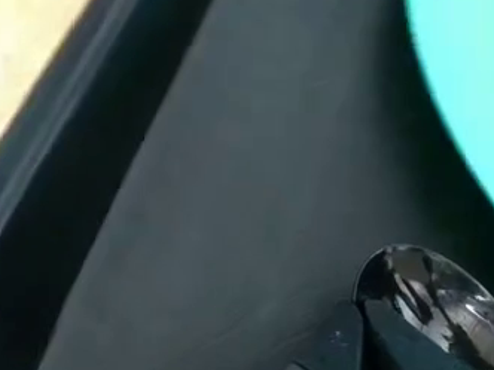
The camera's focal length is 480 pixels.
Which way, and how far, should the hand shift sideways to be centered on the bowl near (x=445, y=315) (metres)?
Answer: 0.023 metres to the right.
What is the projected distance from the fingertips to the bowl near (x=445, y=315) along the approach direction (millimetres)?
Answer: Around 13 millimetres.
